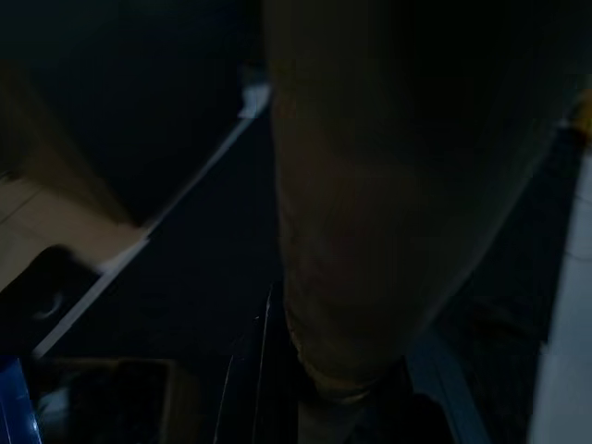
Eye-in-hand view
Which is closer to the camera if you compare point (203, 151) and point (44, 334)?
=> point (44, 334)
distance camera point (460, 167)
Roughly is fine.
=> 5 cm
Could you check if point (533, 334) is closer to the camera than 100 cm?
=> yes
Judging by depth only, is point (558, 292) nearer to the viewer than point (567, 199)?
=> yes
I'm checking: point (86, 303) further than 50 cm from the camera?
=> yes
